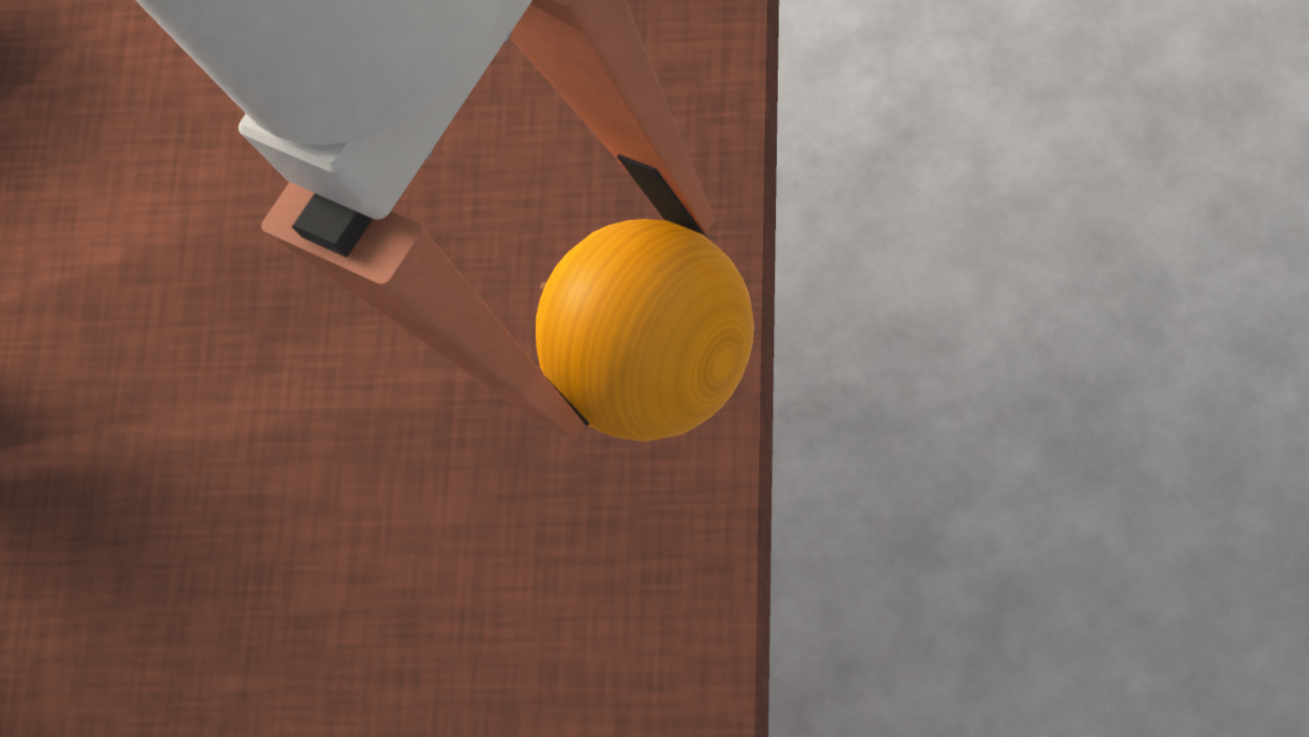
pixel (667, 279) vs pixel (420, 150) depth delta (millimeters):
88
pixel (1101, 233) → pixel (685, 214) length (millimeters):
1245
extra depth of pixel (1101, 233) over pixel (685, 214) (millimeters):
1198
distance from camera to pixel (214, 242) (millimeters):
1040
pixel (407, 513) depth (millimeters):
977
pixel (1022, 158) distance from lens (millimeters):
1891
